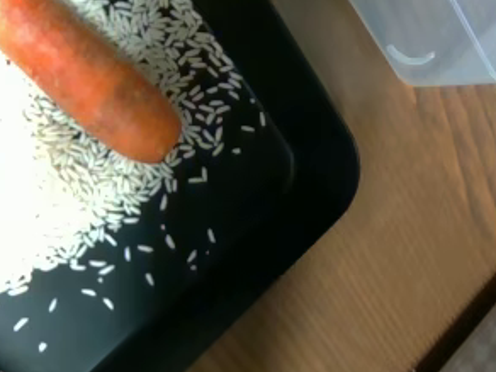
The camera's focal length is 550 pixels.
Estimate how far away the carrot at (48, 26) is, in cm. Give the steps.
Physical size ≈ 2.7 cm
Endpoints: (16, 63), (67, 6)
Size in the image = √((67 − 16)² + (63 − 6)²) = 76 px
Distance = focal length × physical size / size in the image = 550 × 2.7 / 76 = 19.5 cm
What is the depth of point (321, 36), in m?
0.264
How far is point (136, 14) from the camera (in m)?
0.219
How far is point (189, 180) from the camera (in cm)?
24.2
